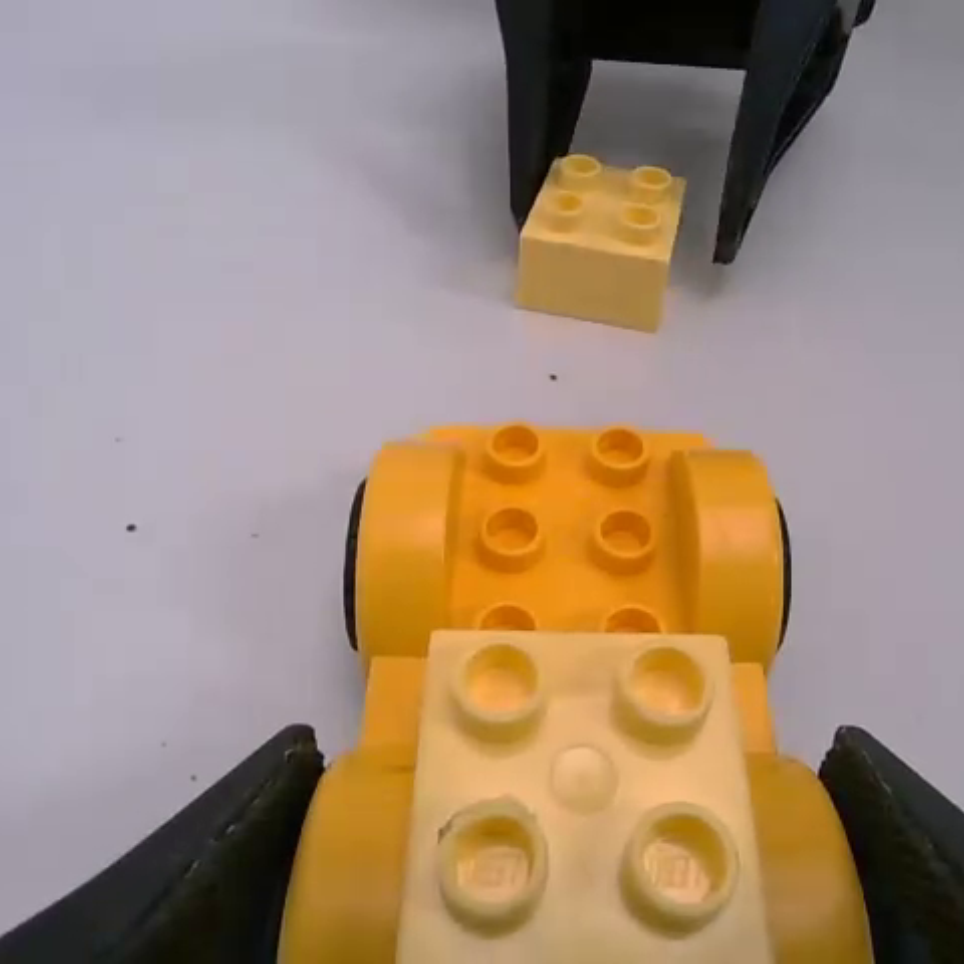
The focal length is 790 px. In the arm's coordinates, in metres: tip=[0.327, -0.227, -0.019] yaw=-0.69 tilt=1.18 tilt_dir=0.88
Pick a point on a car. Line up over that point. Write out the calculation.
Car: pixel (567, 513)
Going straight down, the gripper lands at: (563, 774)
Offset right in the image ≈ 0.001 m
Offset up in the image ≈ 0.038 m
Image right, in the arm's axes = (cos(yaw), sin(yaw)) = (cos(-0.69), sin(-0.69)) = (0.771, -0.637)
Image up, in the arm's axes = (-sin(yaw), cos(yaw)) = (0.637, 0.771)
Move = offset right × image right + offset up × image up = 0.001 × (0.771, -0.637) + 0.038 × (0.637, 0.771) = (0.025, 0.029) m
Goal = tip + move = (0.327, -0.227) + (0.025, 0.029) = (0.352, -0.198) m
Length of the move = √(0.025² + 0.029²) = 0.038 m
Lined up to begin with (within 0.02 m)? 0.038 ≥ 0.02, so no
